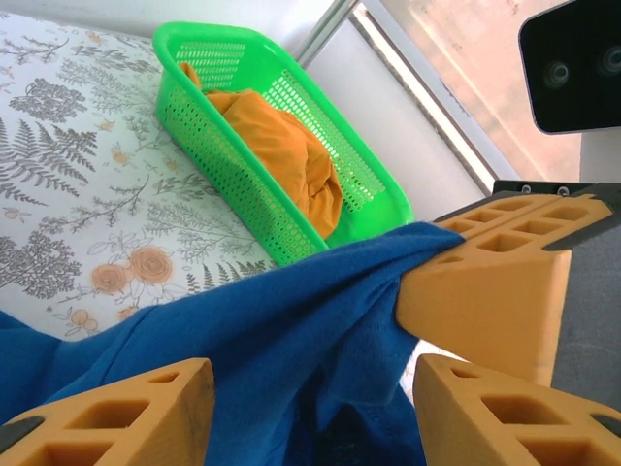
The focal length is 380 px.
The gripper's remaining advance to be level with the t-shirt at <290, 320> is 1.7 cm.
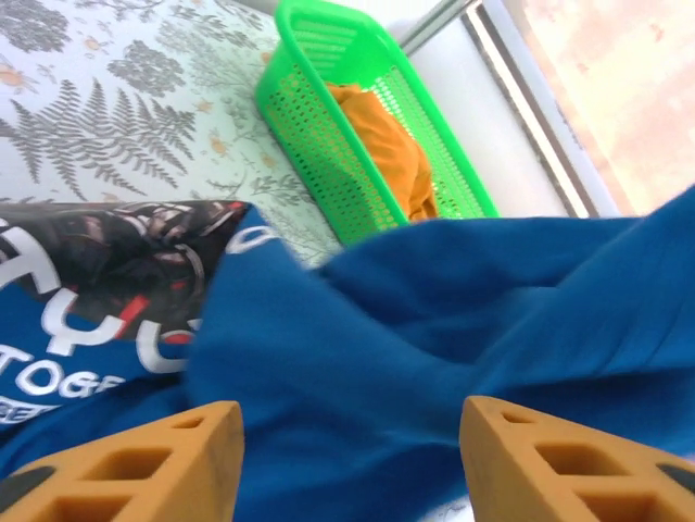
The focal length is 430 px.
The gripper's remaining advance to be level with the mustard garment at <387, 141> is 38.6 cm.
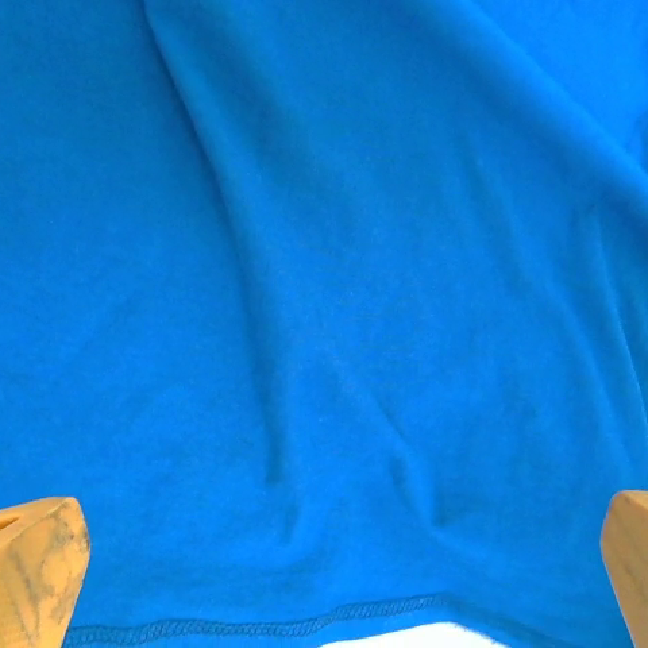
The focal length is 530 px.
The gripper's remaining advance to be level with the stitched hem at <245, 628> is 7.0 cm.
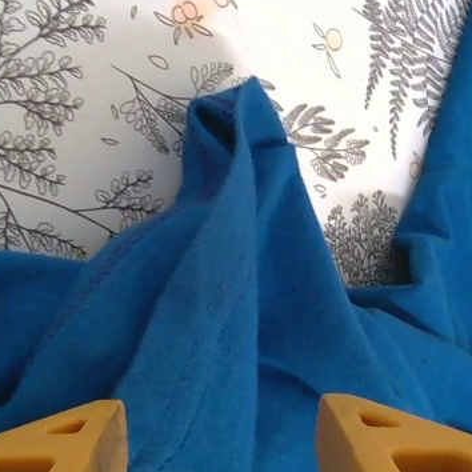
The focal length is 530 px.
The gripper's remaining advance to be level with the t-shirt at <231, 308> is 2.2 cm.
